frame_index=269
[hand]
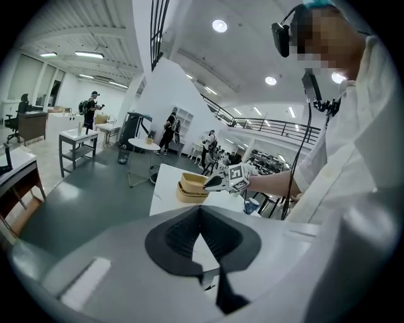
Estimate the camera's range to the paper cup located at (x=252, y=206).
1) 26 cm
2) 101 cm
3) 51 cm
3
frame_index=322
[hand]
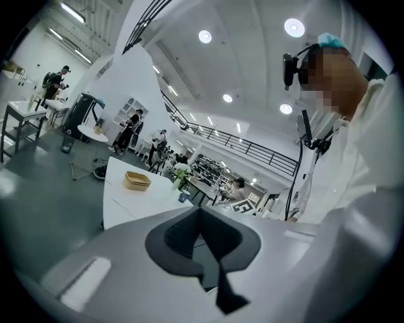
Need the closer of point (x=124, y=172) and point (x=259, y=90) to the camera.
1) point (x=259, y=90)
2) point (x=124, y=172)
2
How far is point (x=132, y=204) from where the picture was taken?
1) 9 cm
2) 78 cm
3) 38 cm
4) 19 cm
3
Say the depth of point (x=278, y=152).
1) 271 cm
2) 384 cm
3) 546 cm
2
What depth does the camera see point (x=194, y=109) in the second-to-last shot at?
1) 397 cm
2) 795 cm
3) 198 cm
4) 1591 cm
1
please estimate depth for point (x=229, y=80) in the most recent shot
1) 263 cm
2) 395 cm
2
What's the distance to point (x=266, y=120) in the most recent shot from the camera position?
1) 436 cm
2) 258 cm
1
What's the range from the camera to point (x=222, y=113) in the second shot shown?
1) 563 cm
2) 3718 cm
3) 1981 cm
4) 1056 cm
1
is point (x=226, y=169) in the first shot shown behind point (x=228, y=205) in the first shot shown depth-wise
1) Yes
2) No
2
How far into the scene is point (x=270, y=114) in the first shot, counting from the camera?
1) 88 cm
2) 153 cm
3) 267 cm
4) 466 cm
4
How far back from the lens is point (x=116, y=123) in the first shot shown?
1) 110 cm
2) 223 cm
2
